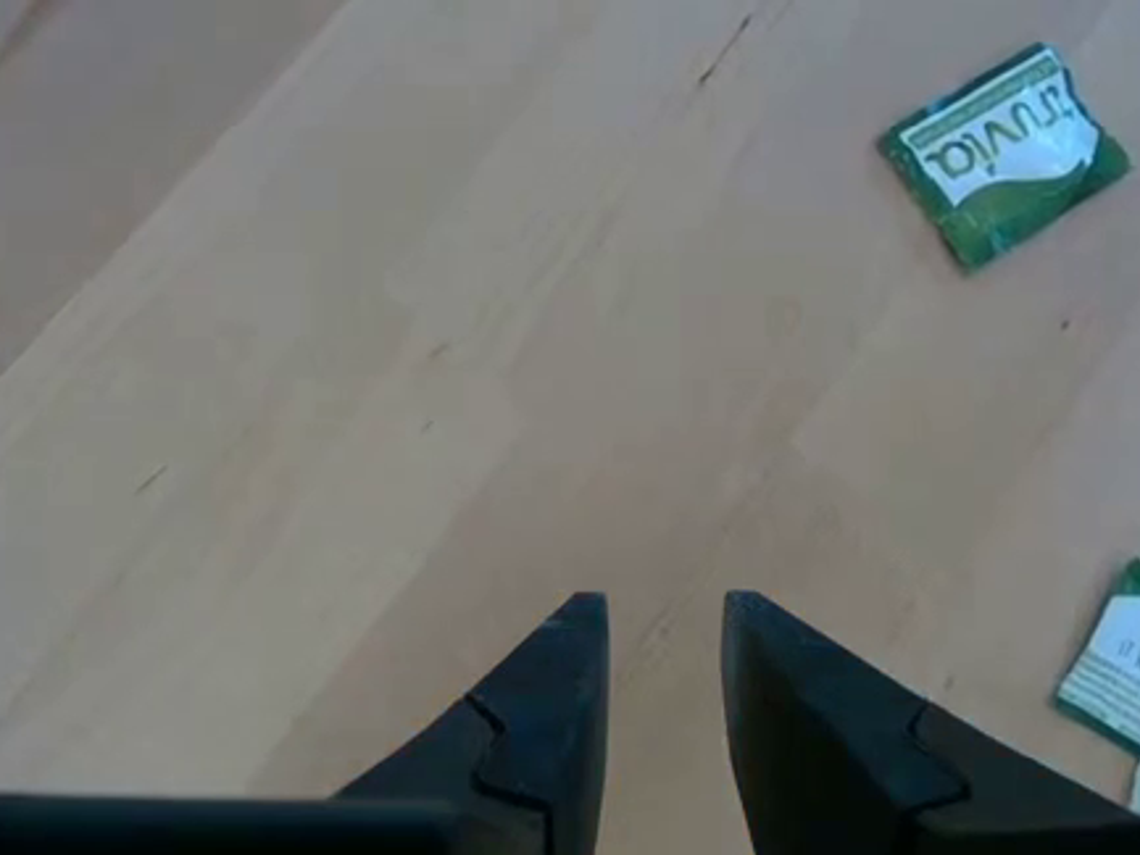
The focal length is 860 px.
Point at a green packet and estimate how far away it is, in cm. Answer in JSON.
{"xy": [1001, 156], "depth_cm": 20.0}
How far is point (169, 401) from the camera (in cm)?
17.8
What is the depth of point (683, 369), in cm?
18.9
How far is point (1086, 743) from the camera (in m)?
0.188
